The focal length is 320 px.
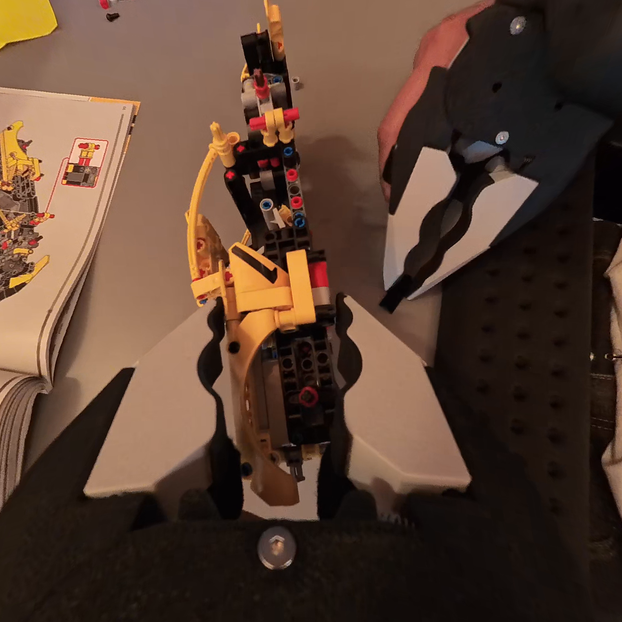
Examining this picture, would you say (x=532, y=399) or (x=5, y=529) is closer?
(x=5, y=529)

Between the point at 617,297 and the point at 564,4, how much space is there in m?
0.26

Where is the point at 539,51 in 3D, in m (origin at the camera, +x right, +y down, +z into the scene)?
(0.097, -0.112, 0.152)

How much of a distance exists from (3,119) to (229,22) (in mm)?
236

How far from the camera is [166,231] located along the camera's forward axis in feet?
0.86

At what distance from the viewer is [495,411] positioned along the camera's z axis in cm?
21.7

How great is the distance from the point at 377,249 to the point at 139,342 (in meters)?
0.20

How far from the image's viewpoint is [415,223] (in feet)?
0.68

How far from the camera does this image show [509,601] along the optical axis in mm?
45

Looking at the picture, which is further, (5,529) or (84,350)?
(84,350)

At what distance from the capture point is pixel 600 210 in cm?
43.0

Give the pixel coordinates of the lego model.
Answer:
(271, 261)

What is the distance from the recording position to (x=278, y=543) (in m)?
0.05

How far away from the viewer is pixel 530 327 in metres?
0.23

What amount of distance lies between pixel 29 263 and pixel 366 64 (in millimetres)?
348

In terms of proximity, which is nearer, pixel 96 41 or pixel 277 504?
pixel 277 504

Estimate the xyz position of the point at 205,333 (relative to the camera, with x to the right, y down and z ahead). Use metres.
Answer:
(-0.036, 0.008, 0.103)

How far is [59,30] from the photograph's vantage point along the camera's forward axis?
31.4cm
